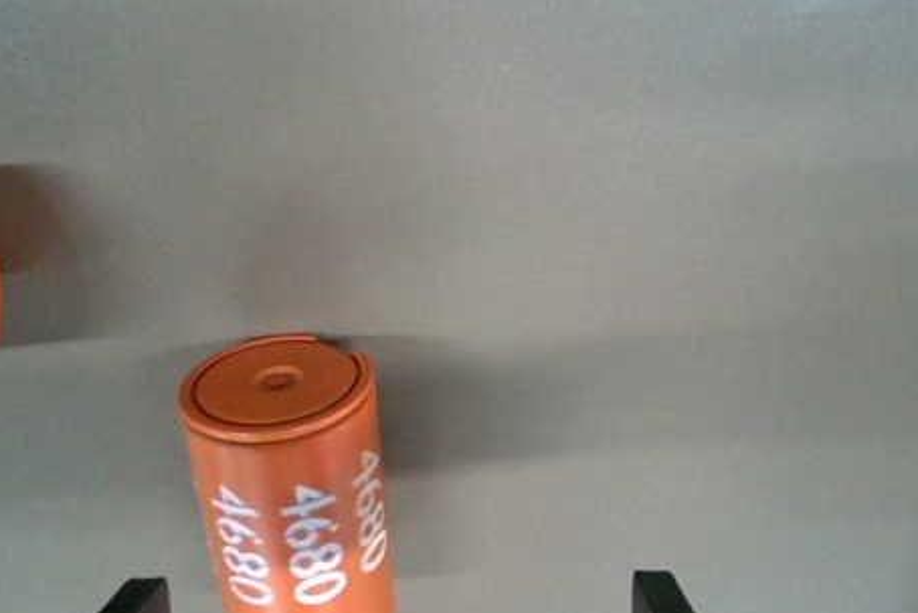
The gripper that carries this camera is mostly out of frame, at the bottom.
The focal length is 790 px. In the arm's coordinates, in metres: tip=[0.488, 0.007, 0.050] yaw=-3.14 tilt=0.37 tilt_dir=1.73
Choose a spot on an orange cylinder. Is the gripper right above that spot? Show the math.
Orange cylinder: at (290, 512)
Where the gripper would land: (404, 425)
Gap right in the image ≈ -0.025 m
Gap up in the image ≈ 0.008 m, after correcting for the viewing angle (in raw pixels, the point is below the landing spot)
Image right, in the arm's axes = (cos(yaw), sin(yaw)) = (cos(-3.14), sin(-3.14)) = (-1.000, -0.002)
Image up, in the arm's axes = (-sin(yaw), cos(yaw)) = (0.002, -1.000)
Move = gap right · image right + gap up · image up = -0.025 · (-1.000, -0.002) + 0.008 · (0.002, -1.000) = (0.025, -0.008) m
Target = tip + move = (0.488, 0.007) + (0.025, -0.008) = (0.513, -0.001) m
Length of the move = √(0.025² + (-0.008)²) = 0.026 m
Lined up (within 0.02 m)? 0.026 ≥ 0.02, so no
